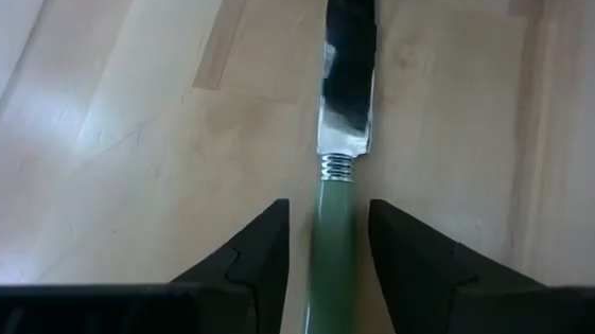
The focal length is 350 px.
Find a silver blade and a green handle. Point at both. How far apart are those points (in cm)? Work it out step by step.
Silver blade: pixel (345, 115), depth ≈ 11.2 cm
Green handle: pixel (329, 323), depth ≈ 9.8 cm
Difference in the image plane ≈ 6.2 cm
Depth difference = 11.2 − 9.8 = 1.4 cm
Distance = √(difference in the image plane² + depth difference²) = √(6.2² + 1.4²) = 6.4 cm
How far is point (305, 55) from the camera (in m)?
0.125
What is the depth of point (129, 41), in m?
0.143
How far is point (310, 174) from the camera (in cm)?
11.5
